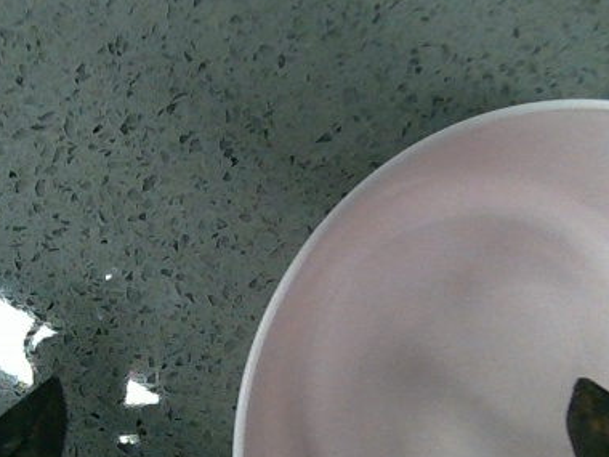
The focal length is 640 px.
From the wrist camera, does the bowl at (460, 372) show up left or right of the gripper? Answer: right
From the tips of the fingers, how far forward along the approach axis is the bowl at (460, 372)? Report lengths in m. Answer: 0.036 m
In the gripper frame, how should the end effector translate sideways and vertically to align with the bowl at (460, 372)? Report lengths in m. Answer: right: 0.039 m, down: 0.026 m
